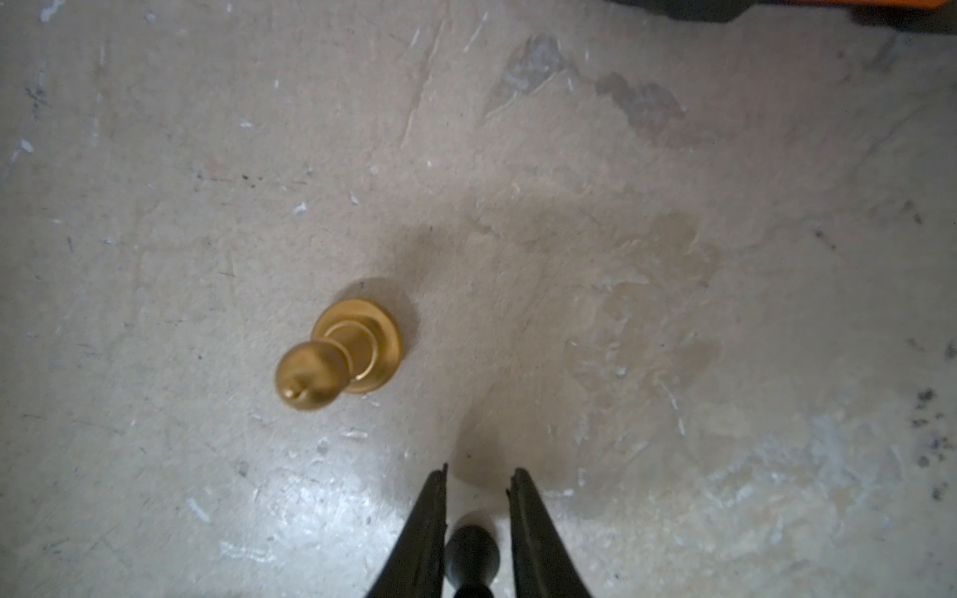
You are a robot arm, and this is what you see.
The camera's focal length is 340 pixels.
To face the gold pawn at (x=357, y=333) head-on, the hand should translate 3.1 centimeters left and 4.2 centimeters up.
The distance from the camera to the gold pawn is 8.7 centimeters.
